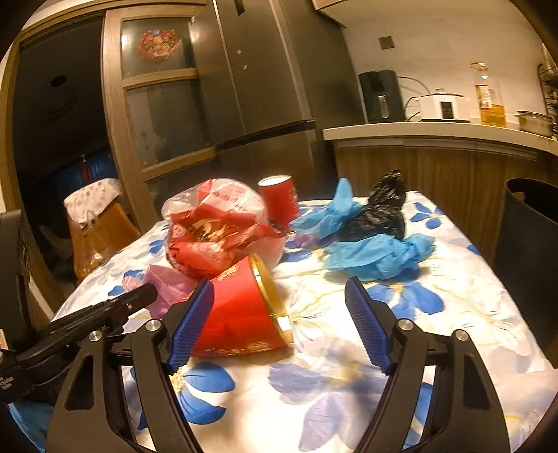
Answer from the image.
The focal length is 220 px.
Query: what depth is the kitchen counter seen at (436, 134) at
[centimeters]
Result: 54.7
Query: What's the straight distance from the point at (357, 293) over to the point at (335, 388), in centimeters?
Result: 8.2
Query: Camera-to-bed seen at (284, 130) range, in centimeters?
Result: not in view
